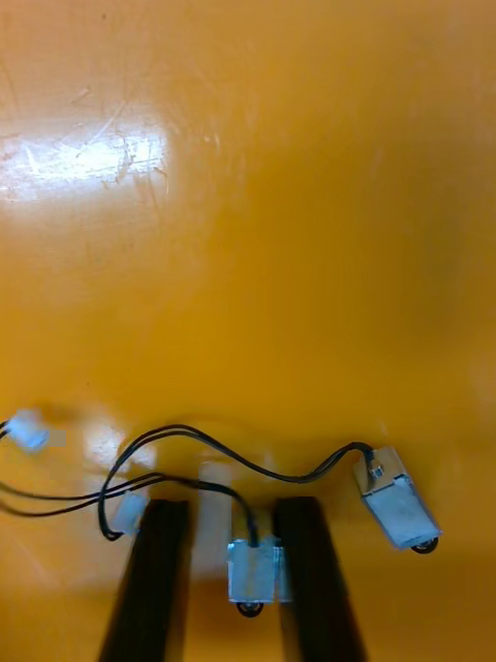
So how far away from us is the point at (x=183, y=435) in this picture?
9.1cm

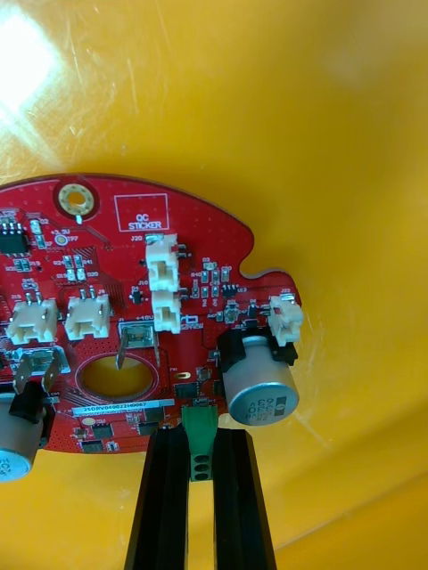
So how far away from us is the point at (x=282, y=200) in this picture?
8.2cm

